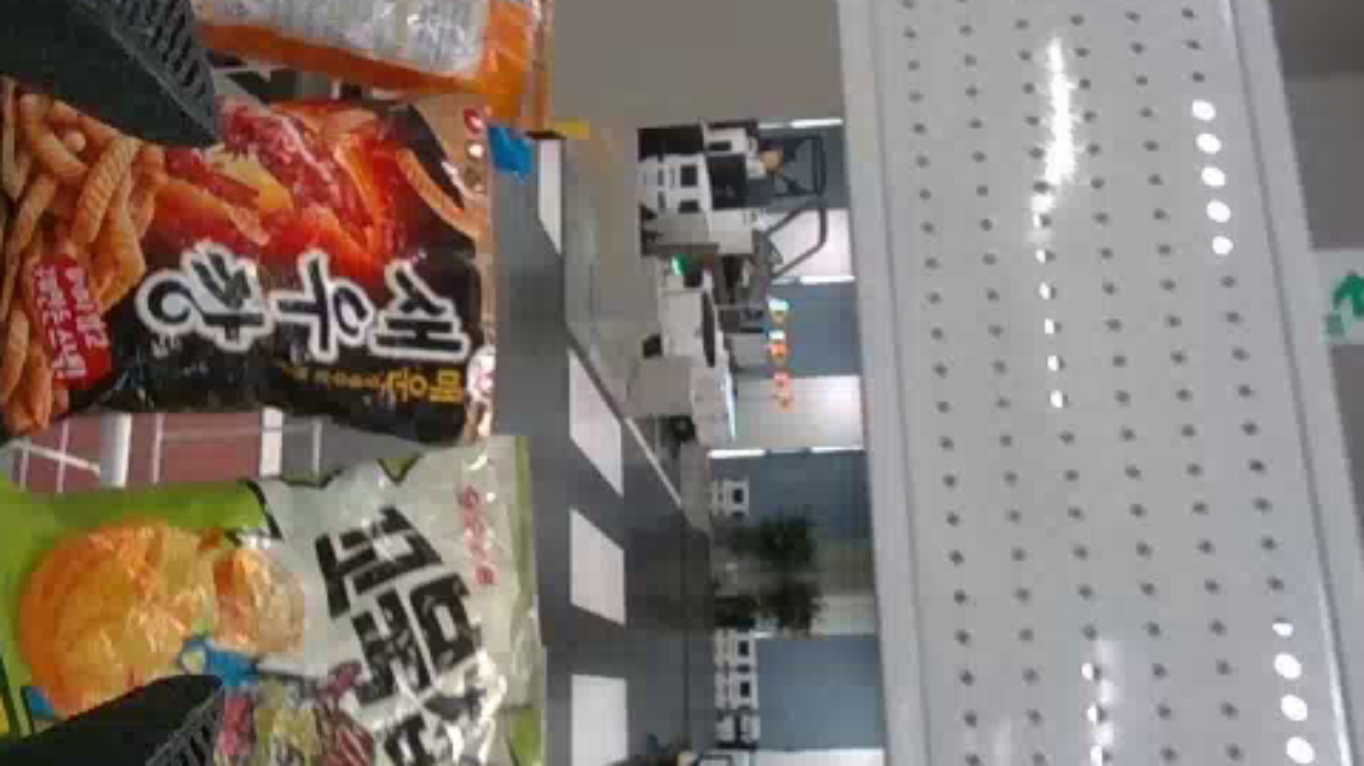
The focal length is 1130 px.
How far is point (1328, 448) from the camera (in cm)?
44.7
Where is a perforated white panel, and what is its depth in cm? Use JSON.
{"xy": [1103, 414], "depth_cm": 46.2}
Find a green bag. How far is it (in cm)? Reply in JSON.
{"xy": [249, 616], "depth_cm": 41.4}
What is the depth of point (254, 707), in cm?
41.2
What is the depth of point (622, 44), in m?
2.266
